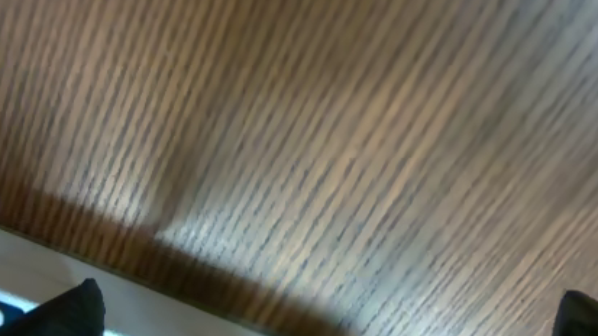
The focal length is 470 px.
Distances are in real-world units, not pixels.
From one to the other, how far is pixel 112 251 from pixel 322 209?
0.052 m

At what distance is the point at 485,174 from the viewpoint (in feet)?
0.358

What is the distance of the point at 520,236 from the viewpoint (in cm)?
11.6

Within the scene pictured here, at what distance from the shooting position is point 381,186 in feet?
0.362

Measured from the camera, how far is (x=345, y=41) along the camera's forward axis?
0.097 metres

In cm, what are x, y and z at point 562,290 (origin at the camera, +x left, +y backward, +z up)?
(-7.0, -12.2, -3.3)

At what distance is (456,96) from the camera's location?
0.102 meters

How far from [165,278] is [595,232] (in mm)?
109

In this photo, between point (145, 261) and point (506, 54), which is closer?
point (506, 54)

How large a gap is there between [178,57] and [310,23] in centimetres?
2.9

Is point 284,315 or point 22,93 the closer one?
point 22,93

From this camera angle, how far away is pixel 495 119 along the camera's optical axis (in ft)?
0.340

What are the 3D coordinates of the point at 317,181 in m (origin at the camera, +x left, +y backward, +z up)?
(-0.005, -0.110, -0.003)

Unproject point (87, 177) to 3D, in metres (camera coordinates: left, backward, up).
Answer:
(0.048, -0.110, -0.002)

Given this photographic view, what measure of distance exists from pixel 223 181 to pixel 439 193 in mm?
51

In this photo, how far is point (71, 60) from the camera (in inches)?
3.93

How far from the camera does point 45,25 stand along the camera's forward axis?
0.097 metres

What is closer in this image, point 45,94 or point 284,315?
point 45,94

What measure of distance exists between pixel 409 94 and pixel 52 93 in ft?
0.252

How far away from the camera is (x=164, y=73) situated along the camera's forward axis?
3.96 inches

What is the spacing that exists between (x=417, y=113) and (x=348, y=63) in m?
0.020
